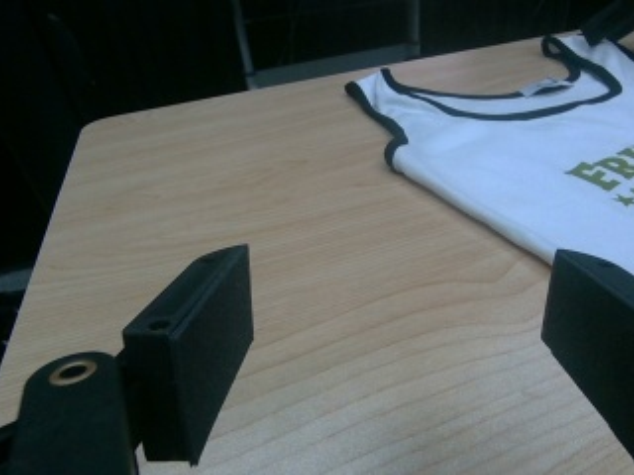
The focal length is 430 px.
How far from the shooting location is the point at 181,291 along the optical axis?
79mm

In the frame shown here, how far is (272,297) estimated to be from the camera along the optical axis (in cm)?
19.3

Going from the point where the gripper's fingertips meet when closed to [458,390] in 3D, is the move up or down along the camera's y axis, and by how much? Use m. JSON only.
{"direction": "down", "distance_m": 0.045}

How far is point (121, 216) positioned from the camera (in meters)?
0.271

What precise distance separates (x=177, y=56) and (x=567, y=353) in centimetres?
198.2

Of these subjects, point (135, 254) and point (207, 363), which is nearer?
point (207, 363)

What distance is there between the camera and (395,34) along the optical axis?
190.3 centimetres

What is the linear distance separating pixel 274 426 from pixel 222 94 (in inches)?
76.53

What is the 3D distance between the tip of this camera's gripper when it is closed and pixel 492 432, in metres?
0.065

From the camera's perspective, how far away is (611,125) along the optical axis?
286mm

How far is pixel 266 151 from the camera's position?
1.067 ft

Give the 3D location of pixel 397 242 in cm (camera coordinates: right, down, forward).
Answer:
(4.1, 0.2, 21.4)

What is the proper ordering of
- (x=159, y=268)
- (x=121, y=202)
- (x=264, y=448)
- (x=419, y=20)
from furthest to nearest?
(x=419, y=20) > (x=121, y=202) > (x=159, y=268) > (x=264, y=448)

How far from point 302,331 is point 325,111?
25.7 centimetres

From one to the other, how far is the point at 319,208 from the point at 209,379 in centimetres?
17.8

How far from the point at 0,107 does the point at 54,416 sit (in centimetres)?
133.4

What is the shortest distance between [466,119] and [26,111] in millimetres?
1197

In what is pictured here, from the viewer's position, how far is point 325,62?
6.284ft

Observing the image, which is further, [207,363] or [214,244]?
[214,244]

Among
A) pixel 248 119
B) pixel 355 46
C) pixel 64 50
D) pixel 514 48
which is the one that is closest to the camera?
pixel 248 119

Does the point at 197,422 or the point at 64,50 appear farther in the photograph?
the point at 64,50

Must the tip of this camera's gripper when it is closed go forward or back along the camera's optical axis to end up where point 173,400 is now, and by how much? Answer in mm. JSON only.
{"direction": "back", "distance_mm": 44}

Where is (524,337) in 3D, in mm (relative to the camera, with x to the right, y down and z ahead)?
(78, 38, 156)

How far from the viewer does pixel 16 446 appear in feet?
0.168

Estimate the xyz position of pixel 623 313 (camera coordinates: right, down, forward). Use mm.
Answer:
(53, 13, 69)

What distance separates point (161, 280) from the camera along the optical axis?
0.215m

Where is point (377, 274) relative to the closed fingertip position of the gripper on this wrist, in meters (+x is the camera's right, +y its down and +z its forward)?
(0.008, 0.009, 0.085)
